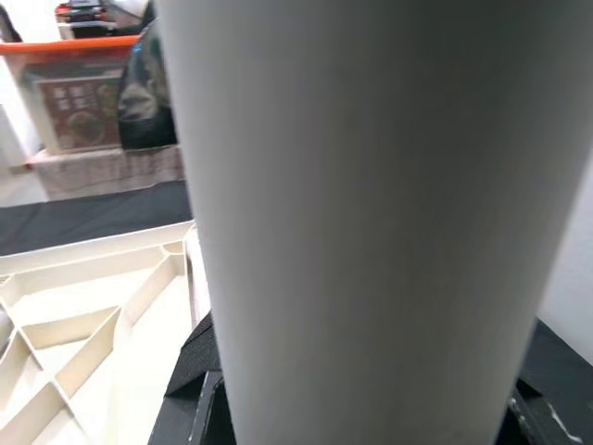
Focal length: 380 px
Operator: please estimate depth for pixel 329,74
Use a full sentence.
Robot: Pixel 329,74 sits 0.039 m from the camera.
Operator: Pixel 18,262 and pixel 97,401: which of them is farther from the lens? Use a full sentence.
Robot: Of the two, pixel 18,262 and pixel 97,401, the farther is pixel 18,262.
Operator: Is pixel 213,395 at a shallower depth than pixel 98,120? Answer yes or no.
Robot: Yes
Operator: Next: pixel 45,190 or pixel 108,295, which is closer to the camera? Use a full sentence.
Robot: The nearer to the camera, of pixel 45,190 and pixel 108,295, is pixel 108,295.
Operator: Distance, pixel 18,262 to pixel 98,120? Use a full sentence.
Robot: The distance from pixel 18,262 to pixel 98,120 is 0.639 m.
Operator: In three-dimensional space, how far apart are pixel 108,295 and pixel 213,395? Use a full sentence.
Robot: Taking depth into account, pixel 108,295 and pixel 213,395 are 0.441 m apart.
